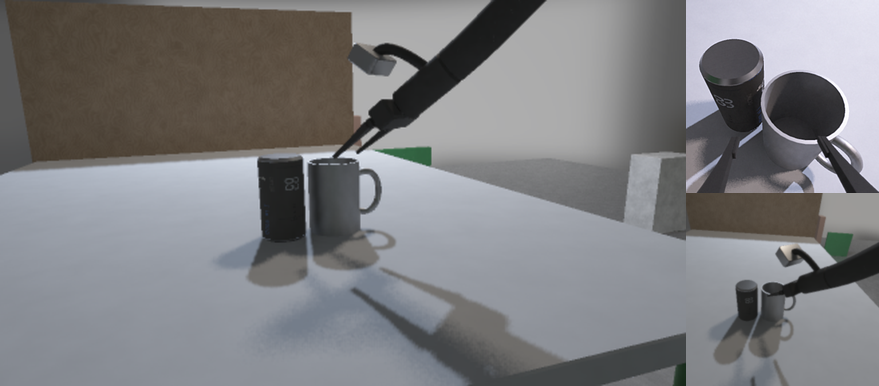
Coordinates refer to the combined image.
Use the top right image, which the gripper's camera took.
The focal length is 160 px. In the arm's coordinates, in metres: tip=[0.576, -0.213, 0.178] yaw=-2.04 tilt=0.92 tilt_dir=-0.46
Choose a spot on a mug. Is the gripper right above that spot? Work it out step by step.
Mug: pixel (804, 118)
Where the gripper would land if lowered vertically: (773, 170)
Error right in the image ~ 0.050 m
Error up in the image ~ 0.070 m
Image right, in the arm's axes = (cos(yaw), sin(yaw)) = (cos(-2.04), sin(-2.04)) = (-0.452, -0.892)
Image up, in the arm's axes = (-sin(yaw), cos(yaw)) = (0.892, -0.452)
Move = error right * image right + error up * image up = 0.050 * (-0.452, -0.892) + 0.070 * (0.892, -0.452) = (0.040, -0.076) m
New position = tip + move = (0.576, -0.213) + (0.040, -0.076) = (0.616, -0.289) m
Distance to move = sqrt(0.040**2 + (-0.076)**2) = 0.086 m
Lined up (within 0.02 m)? 0.086 >= 0.02, so no
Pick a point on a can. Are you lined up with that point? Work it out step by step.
Can: pixel (735, 82)
Where the gripper would land if lowered vertically: (773, 170)
Error right in the image ~ -0.036 m
Error up in the image ~ 0.055 m
Image right, in the arm's axes = (cos(yaw), sin(yaw)) = (cos(-2.04), sin(-2.04)) = (-0.452, -0.892)
Image up, in the arm's axes = (-sin(yaw), cos(yaw)) = (0.892, -0.452)
Move = error right * image right + error up * image up = -0.036 * (-0.452, -0.892) + 0.055 * (0.892, -0.452) = (0.065, 0.007) m
New position = tip + move = (0.576, -0.213) + (0.065, 0.007) = (0.641, -0.206) m
Distance to move = sqrt(0.065**2 + 0.007**2) = 0.065 m
Lined up (within 0.02 m)? 0.065 >= 0.02, so no
